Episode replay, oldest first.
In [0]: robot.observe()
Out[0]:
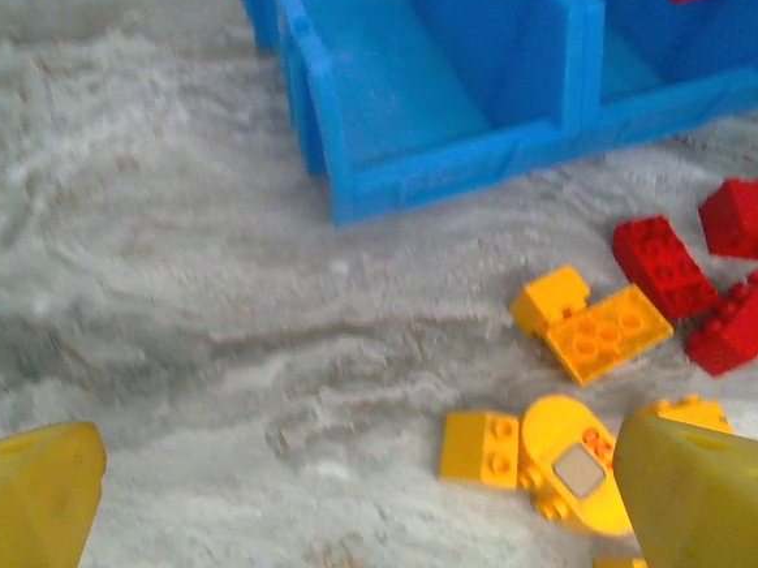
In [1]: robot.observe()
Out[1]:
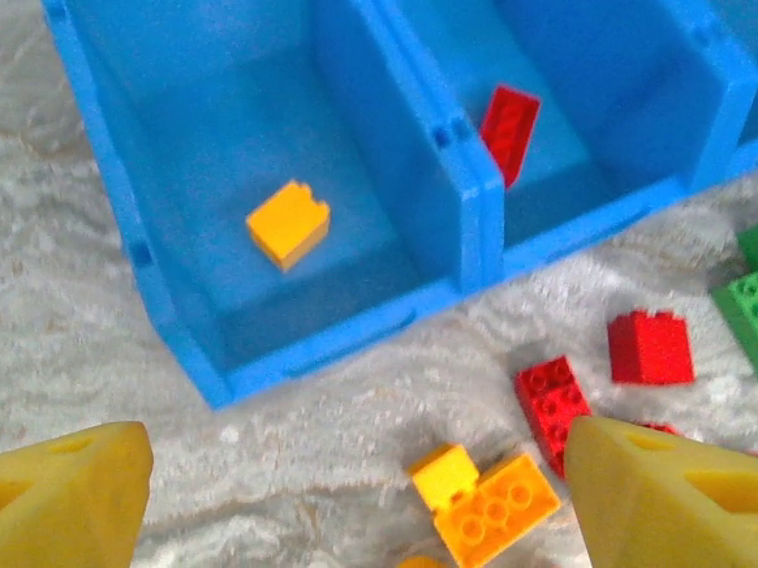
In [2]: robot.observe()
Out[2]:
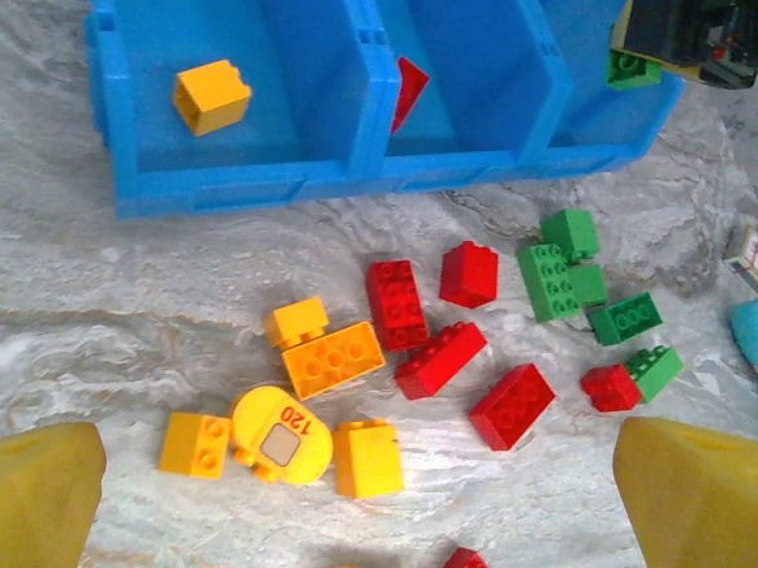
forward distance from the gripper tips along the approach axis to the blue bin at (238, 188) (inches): 9.0
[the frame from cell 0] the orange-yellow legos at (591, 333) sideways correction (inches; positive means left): -5.0
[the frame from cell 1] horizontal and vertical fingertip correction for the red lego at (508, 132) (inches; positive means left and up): [-4.0, 0.0]
